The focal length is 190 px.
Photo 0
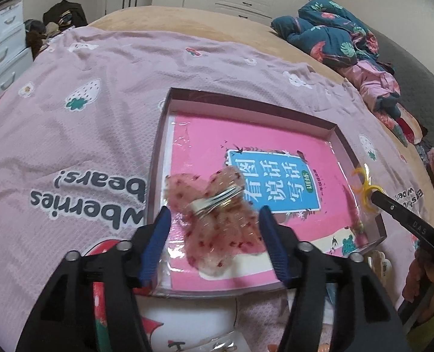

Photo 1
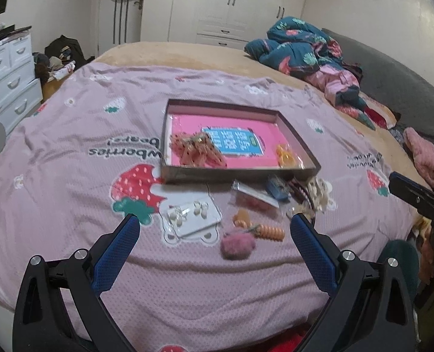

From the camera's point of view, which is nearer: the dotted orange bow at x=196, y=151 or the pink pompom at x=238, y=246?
the pink pompom
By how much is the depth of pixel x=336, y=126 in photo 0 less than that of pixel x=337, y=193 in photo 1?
4.9 centimeters
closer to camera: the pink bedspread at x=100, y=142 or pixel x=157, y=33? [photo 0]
the pink bedspread at x=100, y=142
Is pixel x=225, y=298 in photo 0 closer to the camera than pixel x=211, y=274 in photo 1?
yes
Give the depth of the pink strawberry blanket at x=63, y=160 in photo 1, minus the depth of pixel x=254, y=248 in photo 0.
8.8 centimeters
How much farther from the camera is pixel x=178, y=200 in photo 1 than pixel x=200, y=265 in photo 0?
12.2 centimeters
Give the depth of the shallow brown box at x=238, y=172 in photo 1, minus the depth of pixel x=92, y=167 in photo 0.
12.9 centimeters
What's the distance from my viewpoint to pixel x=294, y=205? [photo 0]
roughly 20.9 centimeters
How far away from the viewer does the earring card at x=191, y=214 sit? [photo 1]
roughly 24.2 centimeters
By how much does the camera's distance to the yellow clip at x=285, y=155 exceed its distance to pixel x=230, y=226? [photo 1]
roughly 11.8 centimeters
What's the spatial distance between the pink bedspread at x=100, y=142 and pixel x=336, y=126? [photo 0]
roughly 38.2 centimeters
